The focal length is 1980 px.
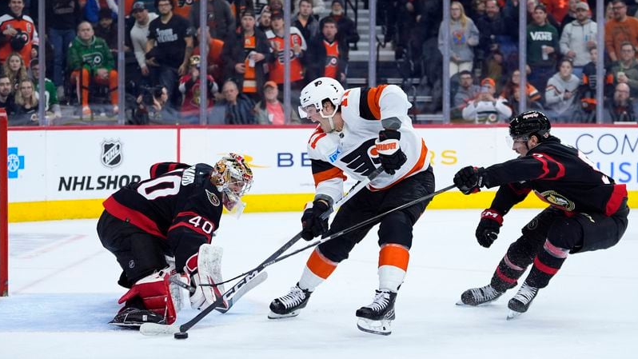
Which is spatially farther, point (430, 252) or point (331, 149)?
point (430, 252)

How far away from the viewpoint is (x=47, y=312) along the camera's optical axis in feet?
27.9

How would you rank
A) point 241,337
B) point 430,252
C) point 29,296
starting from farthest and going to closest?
point 430,252, point 29,296, point 241,337

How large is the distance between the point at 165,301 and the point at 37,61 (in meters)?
8.50

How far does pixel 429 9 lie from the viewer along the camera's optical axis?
18.1 metres

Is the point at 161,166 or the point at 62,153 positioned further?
the point at 62,153

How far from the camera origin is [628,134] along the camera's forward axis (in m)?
17.4

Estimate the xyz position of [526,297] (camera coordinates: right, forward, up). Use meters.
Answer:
(0.86, 8.18, -0.49)

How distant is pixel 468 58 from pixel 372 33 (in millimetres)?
1164

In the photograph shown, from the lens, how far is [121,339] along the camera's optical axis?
740 centimetres

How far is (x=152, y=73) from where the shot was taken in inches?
667

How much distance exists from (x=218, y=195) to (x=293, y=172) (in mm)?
8839

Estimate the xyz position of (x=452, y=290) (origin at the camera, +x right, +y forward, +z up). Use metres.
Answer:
(0.66, 9.74, -0.55)

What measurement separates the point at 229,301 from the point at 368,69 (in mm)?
9696

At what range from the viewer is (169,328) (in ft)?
24.7

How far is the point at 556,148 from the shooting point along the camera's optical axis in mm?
7942

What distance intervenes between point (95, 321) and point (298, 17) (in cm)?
969

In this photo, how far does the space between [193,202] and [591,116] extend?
11.0 m

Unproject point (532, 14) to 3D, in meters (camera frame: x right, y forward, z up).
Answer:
(1.97, 18.23, 1.52)

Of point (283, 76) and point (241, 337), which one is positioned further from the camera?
point (283, 76)

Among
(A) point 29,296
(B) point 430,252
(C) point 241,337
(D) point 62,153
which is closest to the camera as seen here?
(C) point 241,337

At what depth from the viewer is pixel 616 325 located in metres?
7.93

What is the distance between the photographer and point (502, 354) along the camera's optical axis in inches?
272
